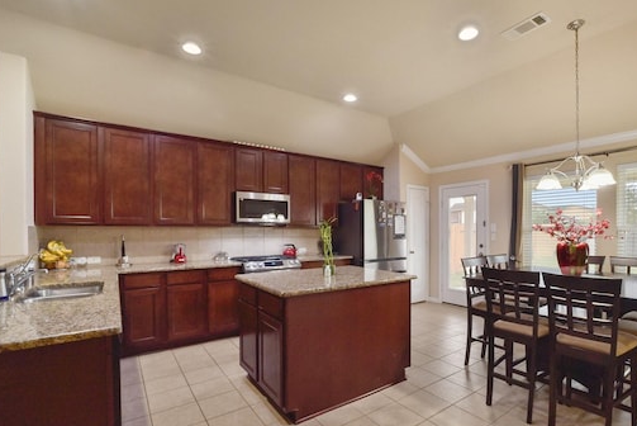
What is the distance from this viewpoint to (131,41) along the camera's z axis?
120 inches

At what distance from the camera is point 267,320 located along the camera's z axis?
7.79 feet

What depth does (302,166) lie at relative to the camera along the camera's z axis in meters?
4.83

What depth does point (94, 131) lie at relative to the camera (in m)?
3.65

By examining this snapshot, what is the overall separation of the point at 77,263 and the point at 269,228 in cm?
216

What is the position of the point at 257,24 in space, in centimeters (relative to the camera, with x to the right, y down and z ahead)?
(-47, -149, 272)

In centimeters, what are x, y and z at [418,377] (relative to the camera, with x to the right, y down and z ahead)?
(89, 144, 277)

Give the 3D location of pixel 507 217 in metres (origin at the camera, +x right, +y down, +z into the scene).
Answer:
(2.71, 0.07, 4.45)

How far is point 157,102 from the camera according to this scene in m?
3.73

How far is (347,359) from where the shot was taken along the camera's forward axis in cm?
240

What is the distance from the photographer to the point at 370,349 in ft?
8.21

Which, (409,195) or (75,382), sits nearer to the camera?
(75,382)

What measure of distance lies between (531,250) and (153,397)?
4.55 meters

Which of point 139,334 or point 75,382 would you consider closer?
point 75,382

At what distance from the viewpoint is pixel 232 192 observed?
4310 millimetres

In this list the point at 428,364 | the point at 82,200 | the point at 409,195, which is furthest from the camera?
the point at 409,195

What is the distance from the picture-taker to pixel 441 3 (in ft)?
7.67

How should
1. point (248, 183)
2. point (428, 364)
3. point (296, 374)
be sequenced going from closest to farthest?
point (296, 374) → point (428, 364) → point (248, 183)

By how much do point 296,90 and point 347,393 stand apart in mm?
3173

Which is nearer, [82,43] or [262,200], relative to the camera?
[82,43]

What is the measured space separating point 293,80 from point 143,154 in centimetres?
184

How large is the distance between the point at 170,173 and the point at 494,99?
3.87 meters

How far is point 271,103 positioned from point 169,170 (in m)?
1.42
